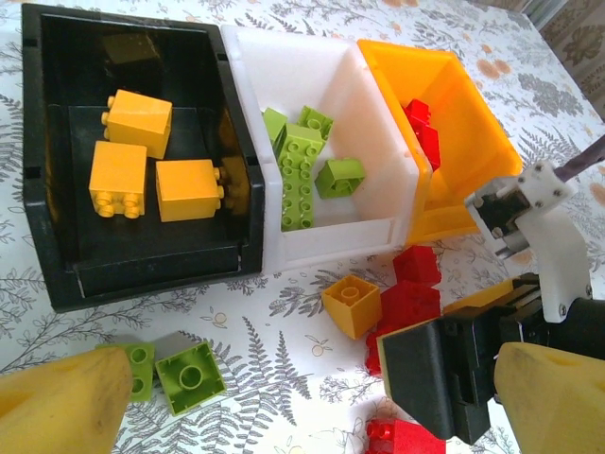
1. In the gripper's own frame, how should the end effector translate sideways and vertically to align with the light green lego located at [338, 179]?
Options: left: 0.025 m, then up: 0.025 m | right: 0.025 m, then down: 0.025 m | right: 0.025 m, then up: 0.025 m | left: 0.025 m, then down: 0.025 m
right: 0.025 m, then down: 0.025 m
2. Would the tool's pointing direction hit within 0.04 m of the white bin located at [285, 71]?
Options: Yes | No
No
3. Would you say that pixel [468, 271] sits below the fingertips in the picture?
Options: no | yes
no
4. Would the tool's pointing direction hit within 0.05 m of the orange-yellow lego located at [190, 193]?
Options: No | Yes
No
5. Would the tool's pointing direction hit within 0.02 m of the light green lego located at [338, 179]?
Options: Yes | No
No
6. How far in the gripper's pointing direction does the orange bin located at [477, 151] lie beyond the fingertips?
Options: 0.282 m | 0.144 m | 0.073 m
0.282 m
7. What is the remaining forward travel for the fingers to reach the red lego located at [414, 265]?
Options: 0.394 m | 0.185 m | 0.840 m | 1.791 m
0.185 m
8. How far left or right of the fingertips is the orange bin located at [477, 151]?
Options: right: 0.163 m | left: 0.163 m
right: 0.163 m
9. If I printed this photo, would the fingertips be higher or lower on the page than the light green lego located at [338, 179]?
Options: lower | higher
lower
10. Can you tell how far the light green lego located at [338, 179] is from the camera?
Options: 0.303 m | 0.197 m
0.303 m
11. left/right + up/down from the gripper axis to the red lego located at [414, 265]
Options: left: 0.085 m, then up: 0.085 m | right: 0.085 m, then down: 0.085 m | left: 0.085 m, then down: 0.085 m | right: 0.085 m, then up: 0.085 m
right: 0.085 m, then down: 0.085 m
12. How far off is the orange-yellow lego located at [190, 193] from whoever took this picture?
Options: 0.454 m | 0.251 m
0.251 m
